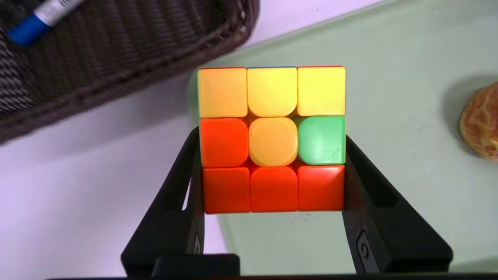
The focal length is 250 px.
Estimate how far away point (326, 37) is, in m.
0.253
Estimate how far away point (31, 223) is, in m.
0.309
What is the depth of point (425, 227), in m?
0.077
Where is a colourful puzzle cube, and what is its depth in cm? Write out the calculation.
Position in the image: (272, 138)
Edges: (200, 141), (345, 137)
Size in the image = √((345 - 200)² + (141 - 137)²) = 145 px
Physical size ≈ 6.2 cm
Depth = focal length × physical size / size in the image = 250 × 6.2 / 145 = 10.7 cm
